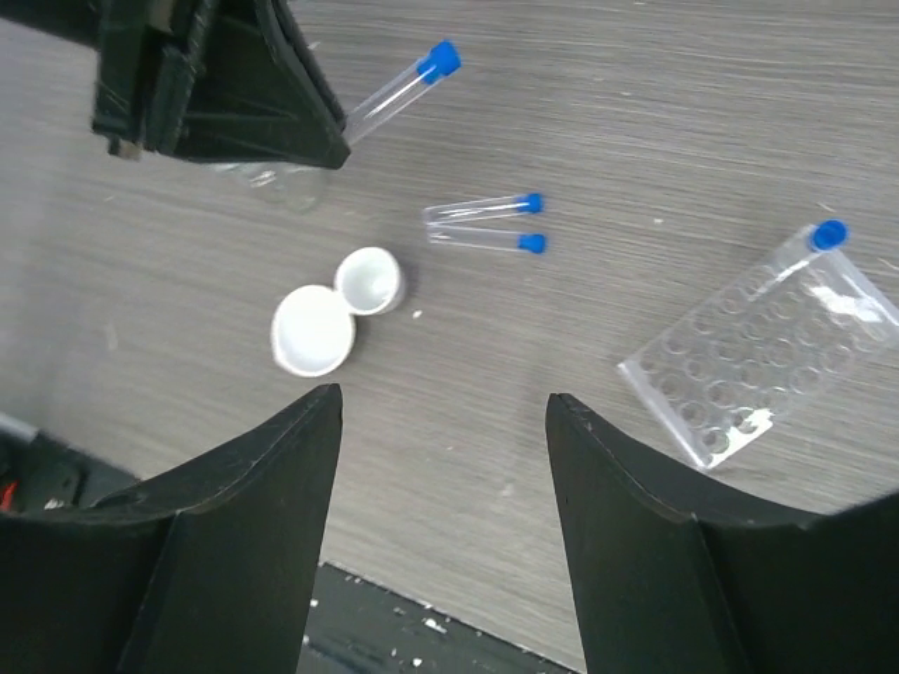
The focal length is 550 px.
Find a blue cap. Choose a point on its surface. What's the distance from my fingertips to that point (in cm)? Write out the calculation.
Where the fingertips would meet: at (441, 403), depth ~ 14.9 cm
Blue cap: at (444, 59), depth ~ 23.1 cm
Forward = object depth - fingertip depth = 23.1 - 14.9 = 8.2 cm
Right of the fingertips ~ 0.0 cm
Down from the fingertips ~ -13.5 cm
Straight-line distance = sqrt(forward**2 + right**2 + down**2) = sqrt(8.2**2 + 0.0**2 + (-13.5)**2) = 15.8 cm
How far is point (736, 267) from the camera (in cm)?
33.9
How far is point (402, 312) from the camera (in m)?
0.40
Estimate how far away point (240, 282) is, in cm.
43.8
